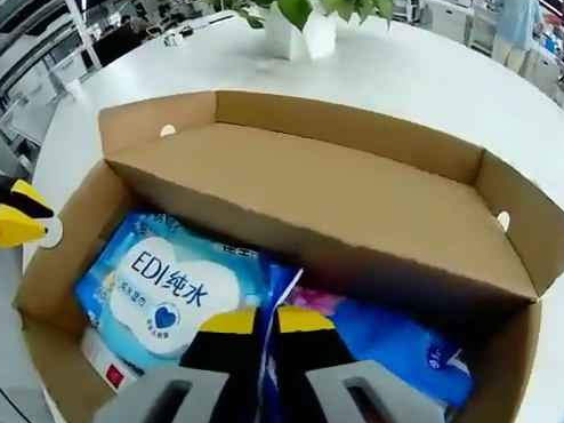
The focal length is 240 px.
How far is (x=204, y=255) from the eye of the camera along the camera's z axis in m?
0.15

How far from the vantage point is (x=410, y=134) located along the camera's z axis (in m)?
0.19

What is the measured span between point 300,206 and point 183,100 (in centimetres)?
18.6

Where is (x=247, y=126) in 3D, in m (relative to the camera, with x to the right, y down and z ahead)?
(-0.038, -0.094, 0.253)

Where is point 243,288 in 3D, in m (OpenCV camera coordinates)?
(-0.021, 0.043, 0.129)

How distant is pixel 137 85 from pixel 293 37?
427 millimetres

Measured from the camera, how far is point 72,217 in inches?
5.19

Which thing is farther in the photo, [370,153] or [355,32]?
[355,32]

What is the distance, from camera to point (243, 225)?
0.12 metres

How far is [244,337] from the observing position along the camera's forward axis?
0.08 m

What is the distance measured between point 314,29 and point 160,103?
32.0 centimetres

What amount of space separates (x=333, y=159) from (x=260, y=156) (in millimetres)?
56

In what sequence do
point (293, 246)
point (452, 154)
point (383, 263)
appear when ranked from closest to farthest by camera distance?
point (383, 263), point (293, 246), point (452, 154)

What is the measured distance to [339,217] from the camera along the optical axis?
104 millimetres

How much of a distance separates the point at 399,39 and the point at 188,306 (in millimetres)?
689

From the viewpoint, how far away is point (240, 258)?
13.7 cm

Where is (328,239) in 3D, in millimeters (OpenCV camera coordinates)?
(19, 11, 95)

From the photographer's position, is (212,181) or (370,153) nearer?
(212,181)

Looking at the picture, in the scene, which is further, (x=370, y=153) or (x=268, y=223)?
(x=370, y=153)

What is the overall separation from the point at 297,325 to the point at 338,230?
4.1 centimetres

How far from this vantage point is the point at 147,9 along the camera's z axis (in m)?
3.24

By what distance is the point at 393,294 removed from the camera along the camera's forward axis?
0.340ft

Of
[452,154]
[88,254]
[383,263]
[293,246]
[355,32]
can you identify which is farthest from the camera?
[355,32]
